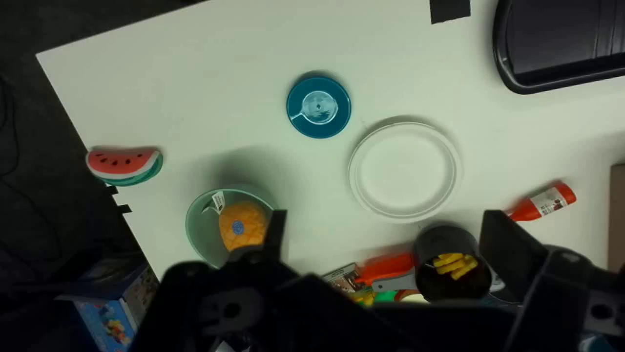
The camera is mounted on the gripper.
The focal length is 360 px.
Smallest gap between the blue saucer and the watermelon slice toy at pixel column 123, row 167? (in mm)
231 millimetres.
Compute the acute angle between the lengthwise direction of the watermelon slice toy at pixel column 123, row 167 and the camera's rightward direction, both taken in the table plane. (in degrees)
2°.
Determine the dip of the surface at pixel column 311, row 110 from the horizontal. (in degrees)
2°.
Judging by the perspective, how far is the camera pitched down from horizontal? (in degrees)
63°.
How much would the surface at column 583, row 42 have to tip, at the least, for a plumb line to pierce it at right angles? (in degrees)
2°.
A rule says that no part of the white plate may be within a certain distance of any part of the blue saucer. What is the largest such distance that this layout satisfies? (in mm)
38 millimetres.
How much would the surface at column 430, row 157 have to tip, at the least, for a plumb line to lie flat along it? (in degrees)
88°.
